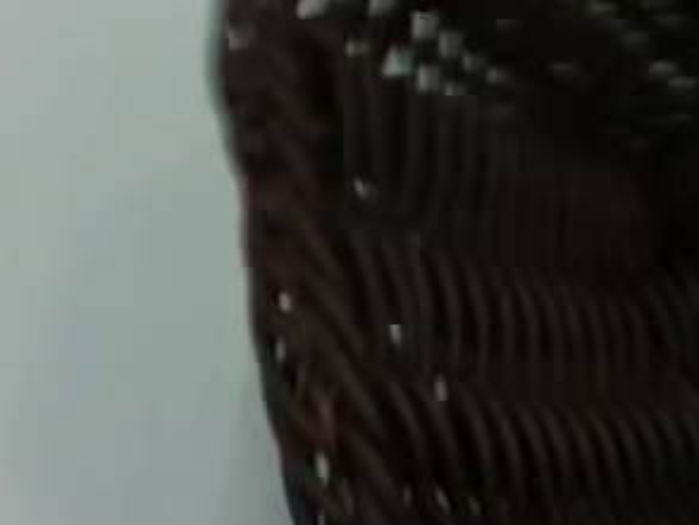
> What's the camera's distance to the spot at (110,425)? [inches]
about 12.2 in
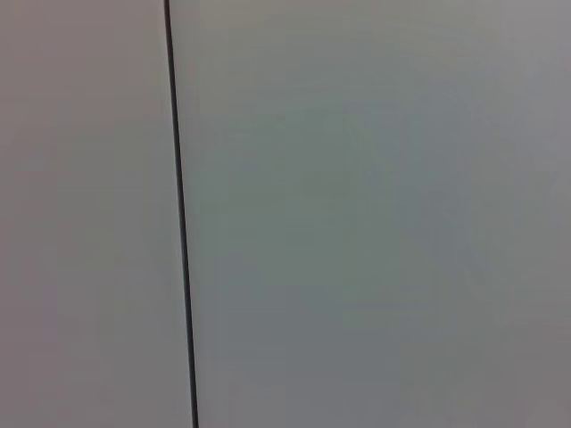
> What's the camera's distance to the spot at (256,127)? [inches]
about 16.1 in
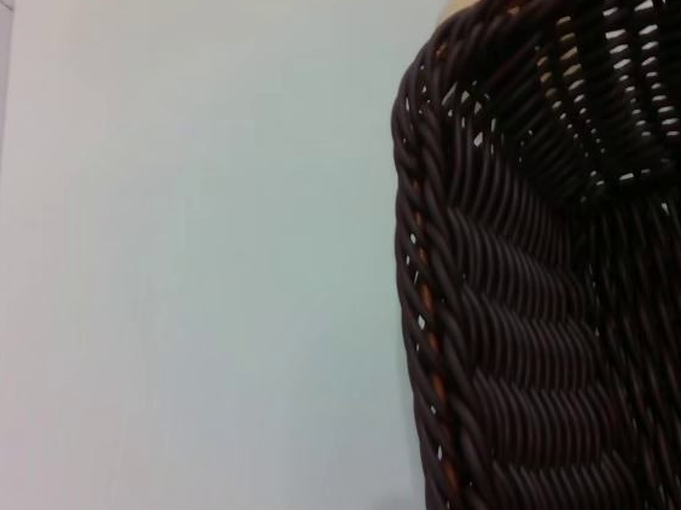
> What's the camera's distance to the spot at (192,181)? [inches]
about 15.4 in
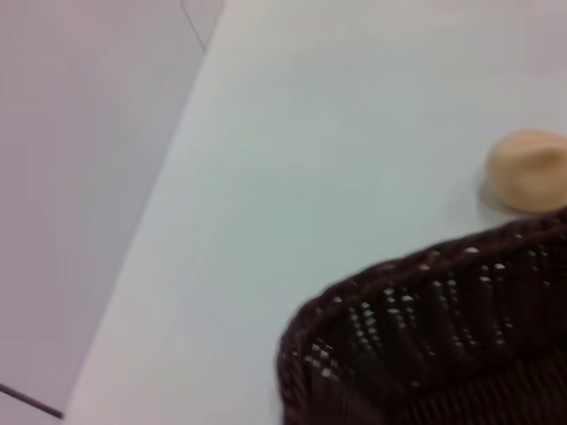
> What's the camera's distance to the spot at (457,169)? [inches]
about 16.1 in
